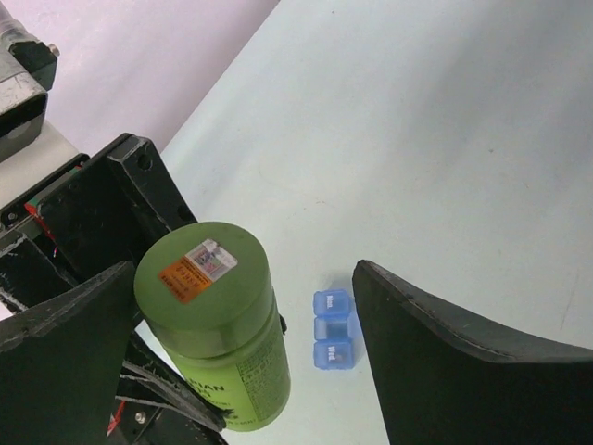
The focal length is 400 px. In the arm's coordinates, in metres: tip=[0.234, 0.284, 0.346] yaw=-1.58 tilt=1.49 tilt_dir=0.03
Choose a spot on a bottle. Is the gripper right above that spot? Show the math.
Bottle: pixel (218, 305)
Where the gripper would land: (245, 270)
Error right in the image ≈ -0.003 m
Error up in the image ≈ -0.018 m
Image right, in the arm's axes = (cos(yaw), sin(yaw)) = (cos(-1.58), sin(-1.58)) = (-0.009, -1.000)
Image up, in the arm's axes = (-sin(yaw), cos(yaw)) = (1.000, -0.009)
Move = error right × image right + error up × image up = -0.003 × (-0.009, -1.000) + (-0.018) × (1.000, -0.009) = (-0.018, 0.003) m
Goal = tip + move = (0.234, 0.284) + (-0.018, 0.003) = (0.216, 0.287) m
Length of the move = √((-0.018)² + 0.003²) = 0.018 m
Lined up (within 0.02 m)? 0.018 < 0.02, so yes
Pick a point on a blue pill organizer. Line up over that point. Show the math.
Blue pill organizer: pixel (334, 330)
Where the gripper would land: (245, 270)
Error right in the image ≈ -0.063 m, after correcting for the viewing angle (in raw pixels, the point is right of the landing spot)
Error up in the image ≈ 0.079 m, after correcting for the viewing angle (in raw pixels, the point is below the landing spot)
Image right, in the arm's axes = (cos(yaw), sin(yaw)) = (cos(-1.58), sin(-1.58)) = (-0.009, -1.000)
Image up, in the arm's axes = (-sin(yaw), cos(yaw)) = (1.000, -0.009)
Move = error right × image right + error up × image up = -0.063 × (-0.009, -1.000) + 0.079 × (1.000, -0.009) = (0.080, 0.062) m
Goal = tip + move = (0.234, 0.284) + (0.080, 0.062) = (0.314, 0.346) m
Length of the move = √(0.080² + 0.062²) = 0.101 m
Lined up before moving (within 0.02 m)? 0.101 ≥ 0.02, so no
